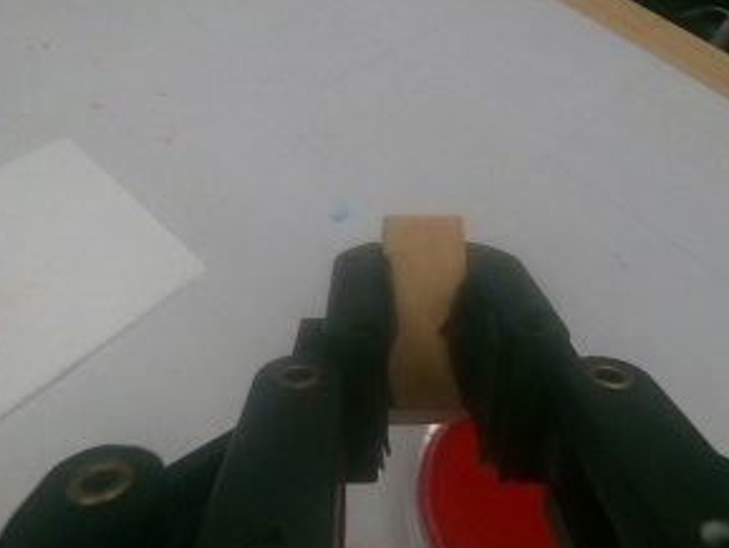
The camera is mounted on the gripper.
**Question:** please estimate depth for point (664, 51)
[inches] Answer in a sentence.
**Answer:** It's about 15.9 in away.

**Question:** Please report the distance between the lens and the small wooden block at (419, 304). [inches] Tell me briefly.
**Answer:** Maybe 4.0 in.

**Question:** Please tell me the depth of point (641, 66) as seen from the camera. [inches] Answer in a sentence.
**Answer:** Its depth is about 14.4 in.

